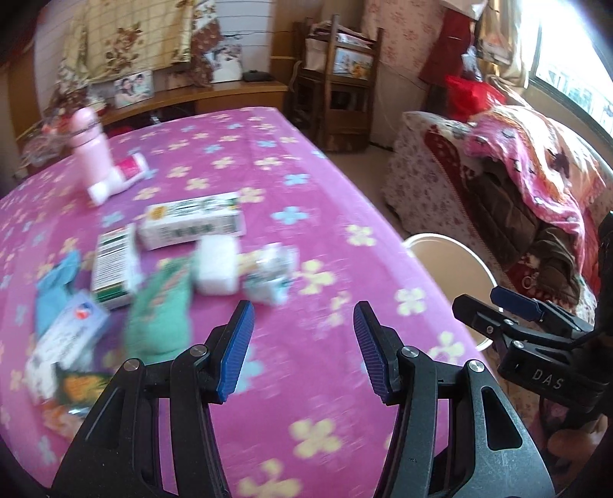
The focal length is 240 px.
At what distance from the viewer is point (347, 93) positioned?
49.31 inches

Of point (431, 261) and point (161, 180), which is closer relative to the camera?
point (161, 180)

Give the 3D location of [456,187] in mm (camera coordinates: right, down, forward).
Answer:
(496, -205, 628)

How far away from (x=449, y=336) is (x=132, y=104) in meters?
1.701

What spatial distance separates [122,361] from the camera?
15.4 cm

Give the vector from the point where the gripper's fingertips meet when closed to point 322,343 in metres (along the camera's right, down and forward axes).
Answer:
(0.018, 0.049, 0.069)

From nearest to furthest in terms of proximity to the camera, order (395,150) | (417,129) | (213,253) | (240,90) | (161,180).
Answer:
1. (213,253)
2. (161,180)
3. (417,129)
4. (395,150)
5. (240,90)

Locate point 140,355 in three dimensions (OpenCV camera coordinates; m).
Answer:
(-0.120, 0.077, 0.130)

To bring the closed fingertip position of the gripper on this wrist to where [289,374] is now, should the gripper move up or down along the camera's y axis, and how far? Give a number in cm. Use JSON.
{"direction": "down", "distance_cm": 6.9}

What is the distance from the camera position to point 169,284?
0.176m

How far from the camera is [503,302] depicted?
0.156 metres

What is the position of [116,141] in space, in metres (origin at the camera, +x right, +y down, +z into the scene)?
(-0.534, -0.310, 0.462)

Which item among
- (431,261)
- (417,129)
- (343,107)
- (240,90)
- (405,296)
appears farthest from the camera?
(343,107)

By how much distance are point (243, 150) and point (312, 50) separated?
128.8 cm

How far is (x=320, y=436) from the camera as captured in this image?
5.65 inches

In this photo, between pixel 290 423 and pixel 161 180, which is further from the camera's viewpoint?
pixel 161 180

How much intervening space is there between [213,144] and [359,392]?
49.9 centimetres

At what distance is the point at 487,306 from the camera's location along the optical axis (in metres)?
0.114

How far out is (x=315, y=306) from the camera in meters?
0.225

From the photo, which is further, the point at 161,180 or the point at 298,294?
the point at 161,180

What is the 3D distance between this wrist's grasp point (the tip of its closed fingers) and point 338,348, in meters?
0.092

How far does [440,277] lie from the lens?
0.494 m

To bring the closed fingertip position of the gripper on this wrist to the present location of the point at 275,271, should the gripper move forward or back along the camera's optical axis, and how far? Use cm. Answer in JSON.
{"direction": "forward", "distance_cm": 7.9}

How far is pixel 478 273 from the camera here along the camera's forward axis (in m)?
0.416

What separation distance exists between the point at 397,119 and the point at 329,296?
1622 mm

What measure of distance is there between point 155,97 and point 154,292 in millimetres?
1477

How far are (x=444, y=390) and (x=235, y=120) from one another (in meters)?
0.677
